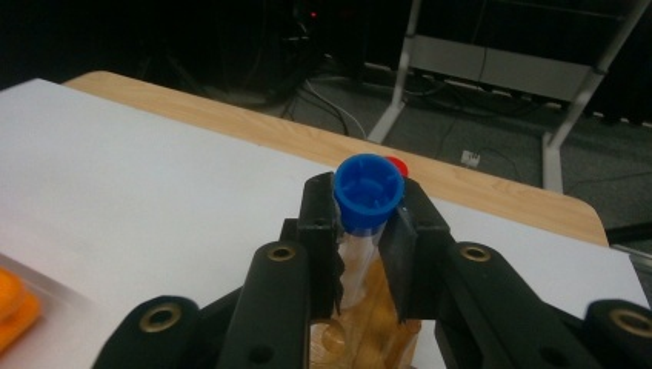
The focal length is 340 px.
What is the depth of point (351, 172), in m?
0.074
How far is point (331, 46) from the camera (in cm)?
203.6
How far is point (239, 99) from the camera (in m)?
1.650
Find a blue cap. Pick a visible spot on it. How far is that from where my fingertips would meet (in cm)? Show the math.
Where the fingertips would meet: pixel (352, 203), depth ≈ 11.2 cm
Blue cap: pixel (368, 189), depth ≈ 7.6 cm
Forward = object depth − fingertip depth = 7.6 − 11.2 = -3.6 cm
Right of the fingertips ≈ 0.1 cm
Down from the fingertips ≈ -0.5 cm
Total distance = √(forward² + right² + down²) = √((-3.6)² + 0.1² + (-0.5)²) = 3.6 cm
